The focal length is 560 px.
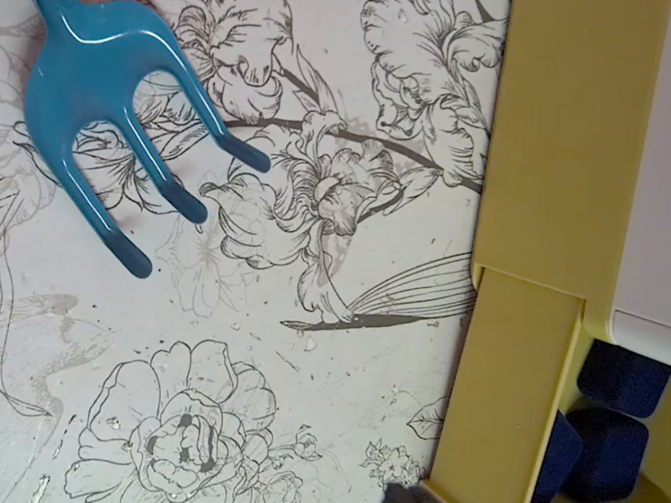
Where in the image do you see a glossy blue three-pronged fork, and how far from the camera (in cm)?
(106, 89), 20.2 cm

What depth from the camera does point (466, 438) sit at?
1.227ft

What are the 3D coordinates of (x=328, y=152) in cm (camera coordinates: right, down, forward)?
(-0.6, -4.6, 28.7)

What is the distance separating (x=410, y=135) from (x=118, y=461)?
0.701 feet

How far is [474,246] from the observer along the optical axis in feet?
1.215

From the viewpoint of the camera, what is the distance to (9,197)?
0.632 ft

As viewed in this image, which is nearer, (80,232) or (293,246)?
(80,232)

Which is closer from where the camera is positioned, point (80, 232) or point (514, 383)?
point (80, 232)

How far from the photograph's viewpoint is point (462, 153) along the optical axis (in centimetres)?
34.7

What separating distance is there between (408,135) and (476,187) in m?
0.063

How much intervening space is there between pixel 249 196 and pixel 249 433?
0.117 m

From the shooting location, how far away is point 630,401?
1.468ft

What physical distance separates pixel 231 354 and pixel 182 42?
5.58 inches

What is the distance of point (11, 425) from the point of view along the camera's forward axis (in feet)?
0.707

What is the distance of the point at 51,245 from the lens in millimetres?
208

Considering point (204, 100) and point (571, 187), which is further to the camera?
point (571, 187)

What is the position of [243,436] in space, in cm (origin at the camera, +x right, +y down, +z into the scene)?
(-4.9, 8.9, 29.5)

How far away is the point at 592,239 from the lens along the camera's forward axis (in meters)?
0.319
